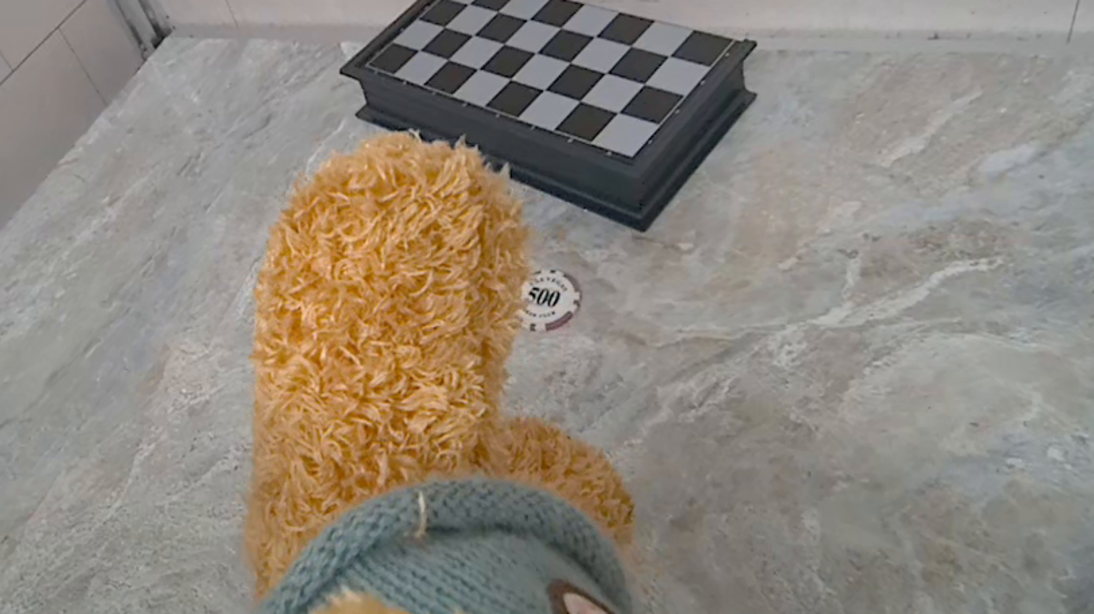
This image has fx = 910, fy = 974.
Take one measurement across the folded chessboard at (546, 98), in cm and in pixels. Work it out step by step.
Actual size: about 25.5 cm
Opposite edges: (354, 52), (716, 140)
Size in the image = sqrt((716 - 354)^2 + (140 - 52)^2) = 373 px
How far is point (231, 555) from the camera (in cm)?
45.9
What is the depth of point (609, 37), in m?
0.581
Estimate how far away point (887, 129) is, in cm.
51.7
